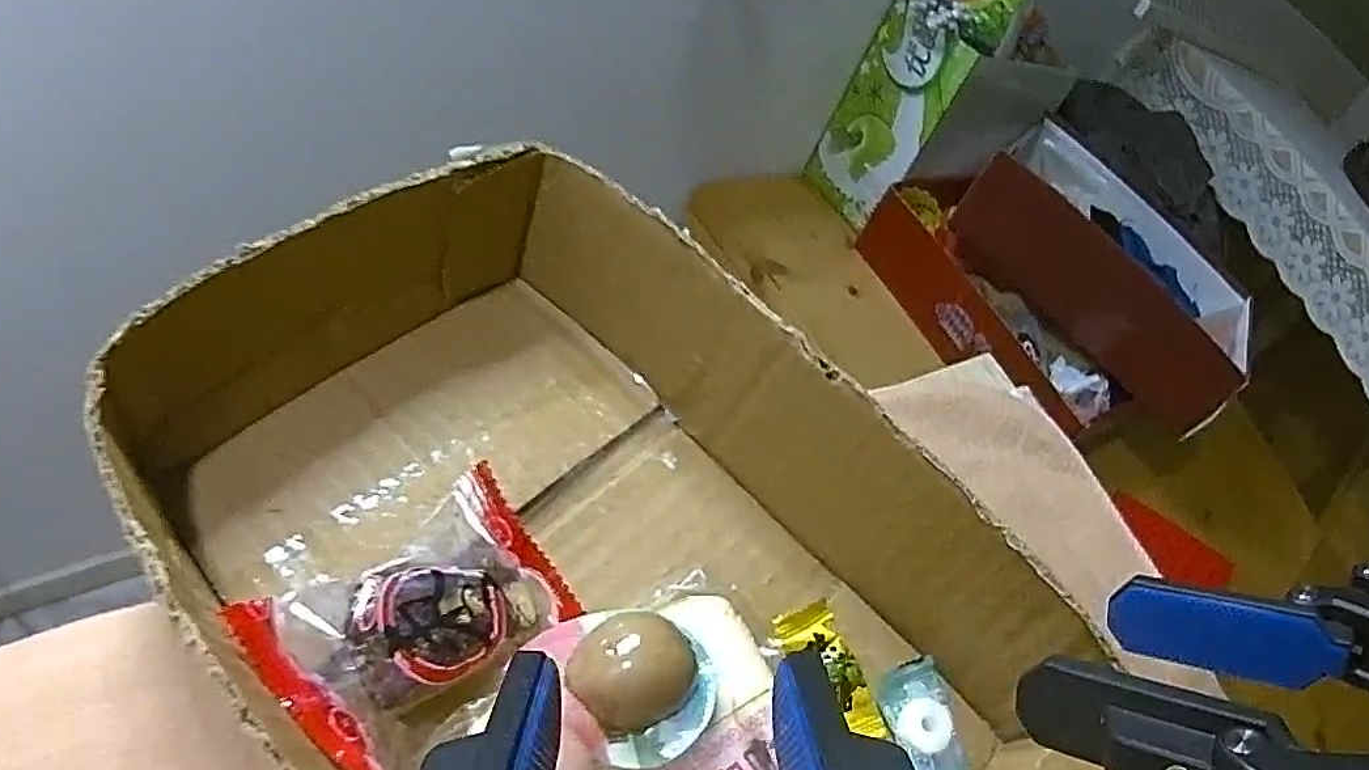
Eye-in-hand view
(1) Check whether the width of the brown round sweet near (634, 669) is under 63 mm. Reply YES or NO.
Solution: YES
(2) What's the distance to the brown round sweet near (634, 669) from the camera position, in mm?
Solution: approximately 171 mm
